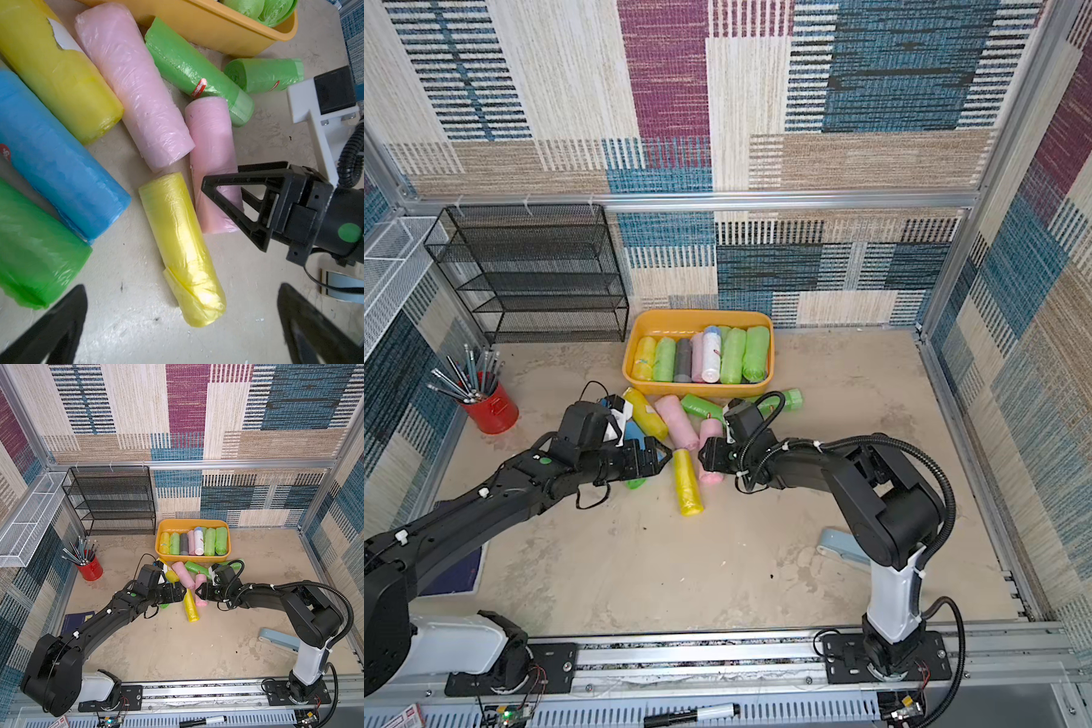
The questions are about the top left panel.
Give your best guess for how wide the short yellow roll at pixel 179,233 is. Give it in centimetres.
roughly 4.1 centimetres
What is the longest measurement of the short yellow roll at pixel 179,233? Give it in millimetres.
roughly 128 millimetres
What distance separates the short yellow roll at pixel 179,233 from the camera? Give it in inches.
roughly 7.0 inches
